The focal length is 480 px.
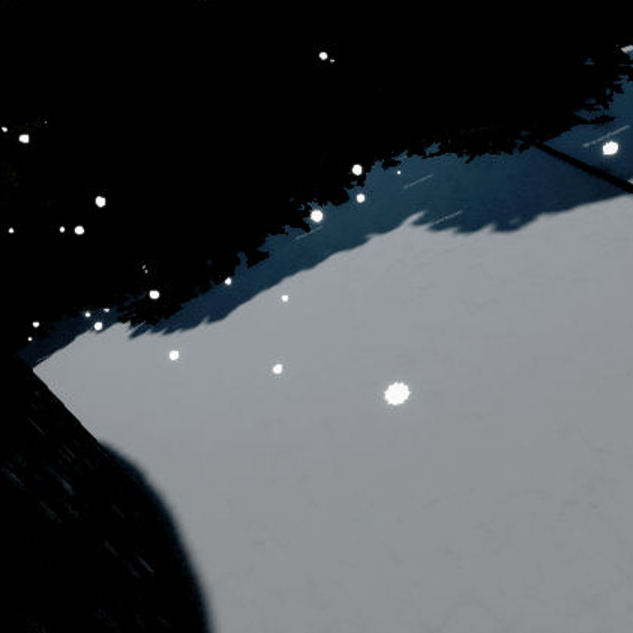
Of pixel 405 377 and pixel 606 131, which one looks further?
pixel 606 131

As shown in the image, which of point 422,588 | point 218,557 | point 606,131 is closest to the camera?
point 422,588

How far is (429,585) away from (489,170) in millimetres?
7283

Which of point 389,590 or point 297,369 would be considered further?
point 297,369

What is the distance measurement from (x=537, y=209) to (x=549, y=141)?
2168mm

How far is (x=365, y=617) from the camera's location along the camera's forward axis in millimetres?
3099

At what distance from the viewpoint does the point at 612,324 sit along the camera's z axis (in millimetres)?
4098

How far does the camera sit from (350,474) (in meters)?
4.13

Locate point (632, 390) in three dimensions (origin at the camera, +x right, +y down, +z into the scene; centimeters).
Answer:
(228, 53, 351)

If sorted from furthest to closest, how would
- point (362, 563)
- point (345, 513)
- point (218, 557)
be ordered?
1. point (218, 557)
2. point (345, 513)
3. point (362, 563)

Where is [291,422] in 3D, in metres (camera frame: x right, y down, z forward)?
(-0.26, 1.10, 5.12)

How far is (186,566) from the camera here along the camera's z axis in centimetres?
416

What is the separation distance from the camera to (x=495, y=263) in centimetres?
579

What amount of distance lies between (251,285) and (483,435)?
6368 millimetres

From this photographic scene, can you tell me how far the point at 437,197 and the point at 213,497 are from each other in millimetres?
6337

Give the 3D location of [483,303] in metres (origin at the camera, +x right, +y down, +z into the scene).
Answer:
(1.82, -0.15, 5.23)

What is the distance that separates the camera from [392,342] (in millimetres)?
5446

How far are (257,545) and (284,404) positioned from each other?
171 cm

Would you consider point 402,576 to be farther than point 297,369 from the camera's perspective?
No

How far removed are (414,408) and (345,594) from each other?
5.45 feet

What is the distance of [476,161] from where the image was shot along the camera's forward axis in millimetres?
9205

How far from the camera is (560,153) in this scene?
733 centimetres

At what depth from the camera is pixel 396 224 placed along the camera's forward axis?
27.6ft
